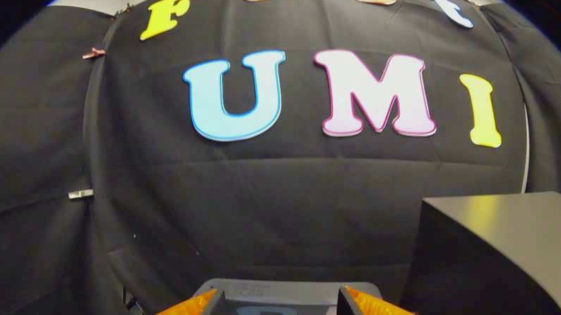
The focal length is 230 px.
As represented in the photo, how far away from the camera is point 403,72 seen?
63.6cm

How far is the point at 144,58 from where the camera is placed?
74.4 cm

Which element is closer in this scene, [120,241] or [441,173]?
[441,173]

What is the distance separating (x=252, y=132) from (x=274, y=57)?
0.29 meters

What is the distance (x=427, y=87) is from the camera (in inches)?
24.53

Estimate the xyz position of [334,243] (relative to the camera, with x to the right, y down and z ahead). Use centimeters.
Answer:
(16.7, 29.4, 64.4)

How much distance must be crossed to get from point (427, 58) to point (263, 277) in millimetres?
1046

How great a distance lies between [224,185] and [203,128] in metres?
0.21

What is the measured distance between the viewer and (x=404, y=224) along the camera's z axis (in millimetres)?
618

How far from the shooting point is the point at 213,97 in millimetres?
697

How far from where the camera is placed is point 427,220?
0.28m

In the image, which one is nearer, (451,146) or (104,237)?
(451,146)

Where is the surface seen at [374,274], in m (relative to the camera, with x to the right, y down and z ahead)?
(0.317, 0.427, 0.624)

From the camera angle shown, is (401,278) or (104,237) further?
(104,237)

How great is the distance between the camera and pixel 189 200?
696mm

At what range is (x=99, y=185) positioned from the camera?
27.98 inches

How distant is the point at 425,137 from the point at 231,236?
0.71 meters
